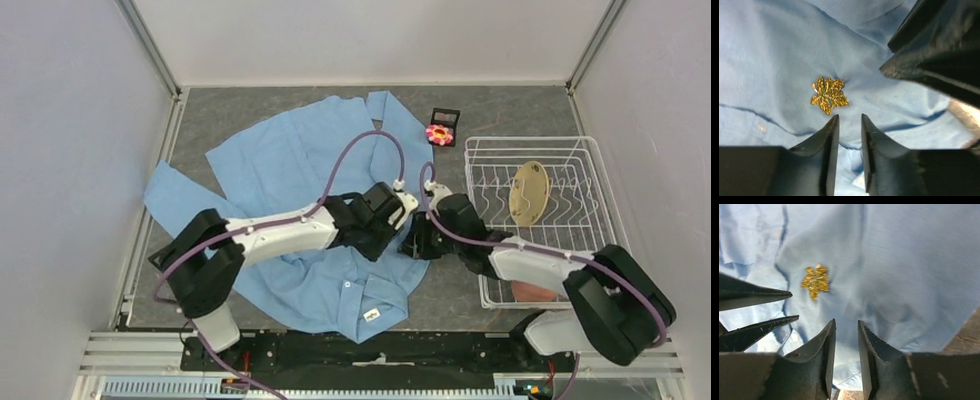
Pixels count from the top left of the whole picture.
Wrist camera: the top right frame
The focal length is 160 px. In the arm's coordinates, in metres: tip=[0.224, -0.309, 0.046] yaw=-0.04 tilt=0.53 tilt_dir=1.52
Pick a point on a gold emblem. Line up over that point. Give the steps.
Gold emblem: pixel (828, 96)
Going straight down, the gripper lands at: (850, 104)
Error right in the picture ~ -0.023 m
Error up in the picture ~ 0.010 m
Picture right, in the arm's axes = (cos(yaw), sin(yaw)) = (cos(-0.04), sin(-0.04)) = (0.999, -0.040)
Picture up, in the arm's axes = (-sin(yaw), cos(yaw)) = (0.040, 0.999)
Move = error right * picture right + error up * picture up = -0.023 * (0.999, -0.040) + 0.010 * (0.040, 0.999) = (-0.023, 0.011) m
New position = tip + move = (0.224, -0.309) + (-0.023, 0.011) = (0.201, -0.298) m
Distance to move = sqrt((-0.023)**2 + 0.011**2) = 0.025 m
Lined up already (within 0.02 m)? 0.025 >= 0.02, so no
